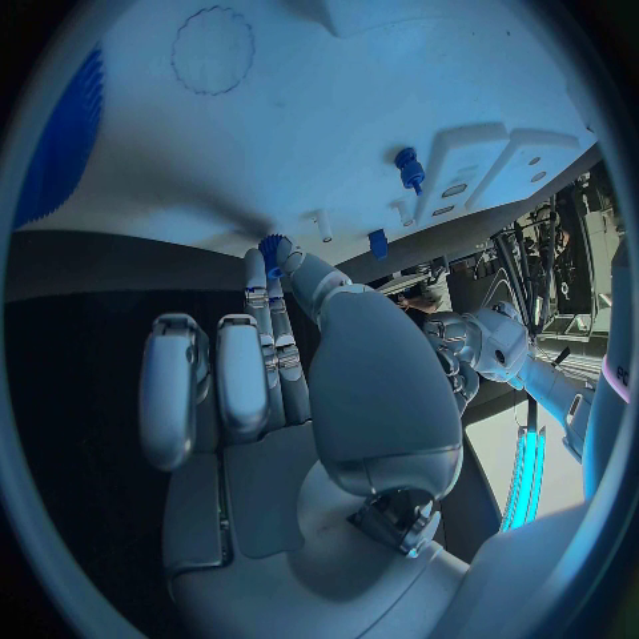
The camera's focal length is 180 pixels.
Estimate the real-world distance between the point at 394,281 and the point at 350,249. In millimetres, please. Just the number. 1446
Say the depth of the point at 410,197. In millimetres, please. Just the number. 128
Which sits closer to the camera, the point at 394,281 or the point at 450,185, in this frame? point at 450,185
